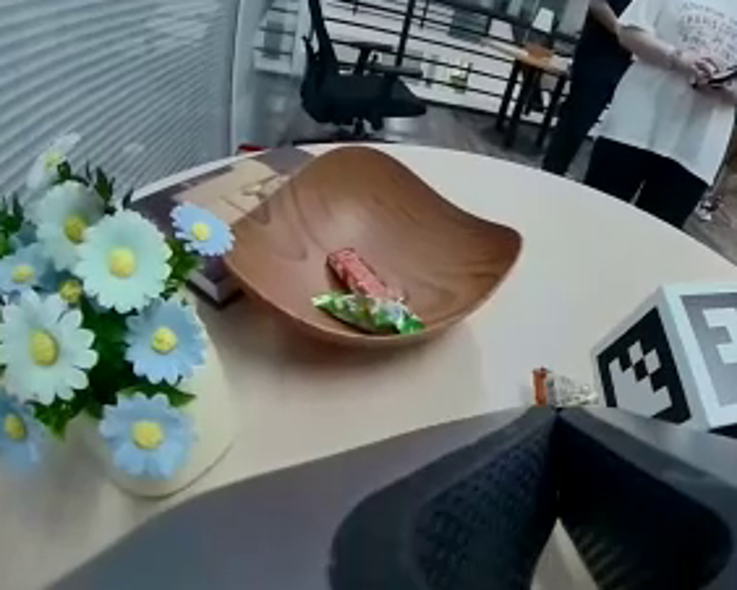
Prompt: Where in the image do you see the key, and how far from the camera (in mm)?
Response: I'd need a view that shows the key, and this one doesn't.

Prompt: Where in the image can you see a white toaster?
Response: This image doesn't seem to have a white toaster in it.

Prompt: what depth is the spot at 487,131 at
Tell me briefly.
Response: Estimated at 2840 mm.

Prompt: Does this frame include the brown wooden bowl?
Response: Yep

